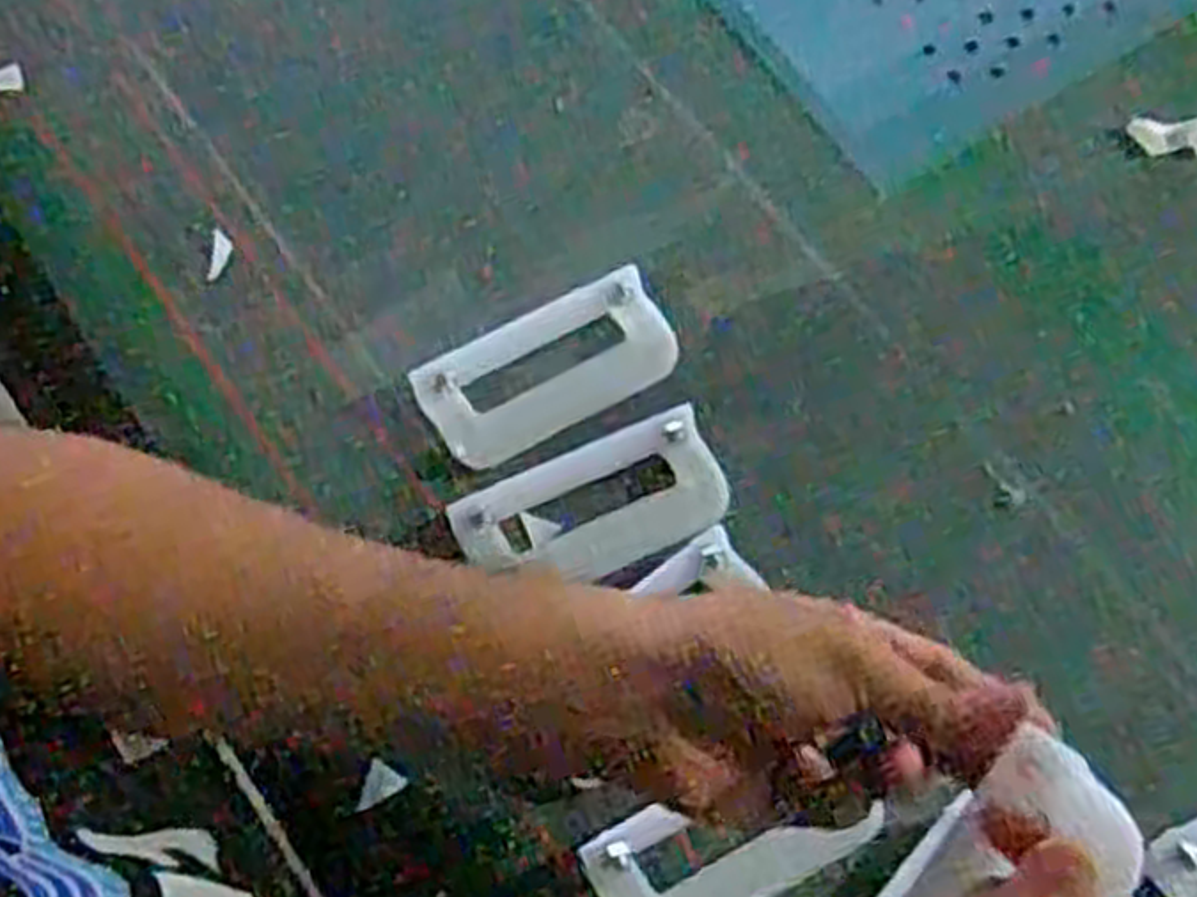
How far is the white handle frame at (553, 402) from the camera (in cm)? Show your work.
Opposite edges: (433, 431), (665, 316)
Real size ≈ 12.5 cm
Apparent size = sqrt((665 - 433)^2 + (431 - 316)^2) = 259 px
Focal length ≈ 1330 px
Depth = focal length * real size / apparent size = 1330 * 12.5 / 259 = 64.2 cm
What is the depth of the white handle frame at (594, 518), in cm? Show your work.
Opposite edges: (465, 560), (712, 452)
Real size ≈ 12.4 cm
Apparent size = sqrt((712 - 465)^2 + (560 - 452)^2) = 270 px
Depth = focal length * real size / apparent size = 1330 * 12.4 / 270 = 61.1 cm
